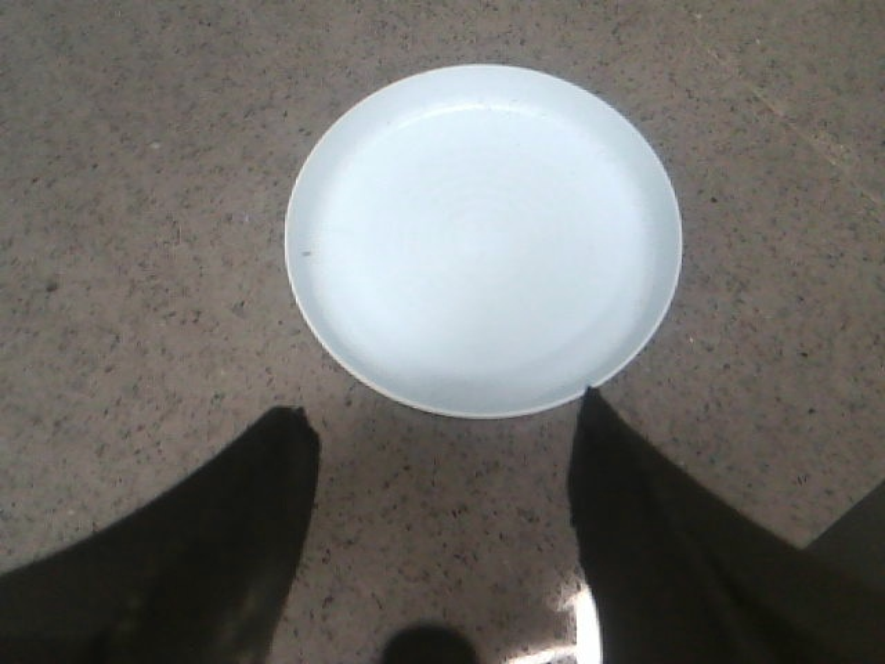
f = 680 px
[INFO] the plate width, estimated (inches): 7
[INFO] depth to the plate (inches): 13
